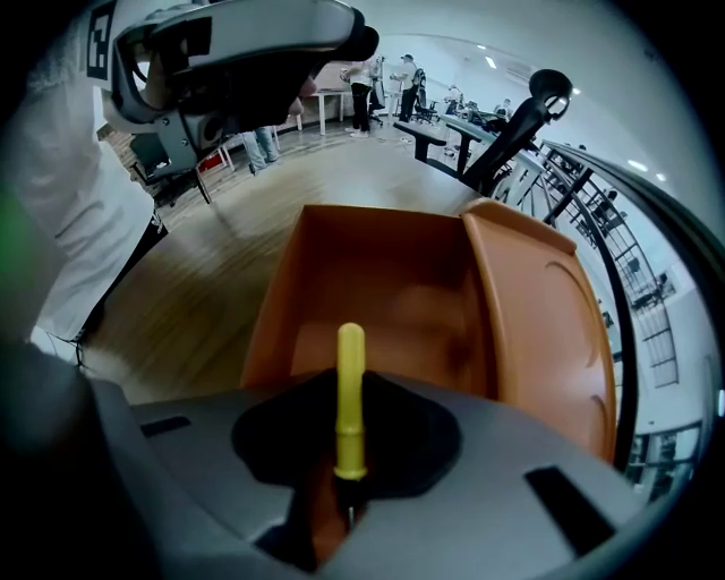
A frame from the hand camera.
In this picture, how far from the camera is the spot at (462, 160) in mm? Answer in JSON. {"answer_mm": 822}
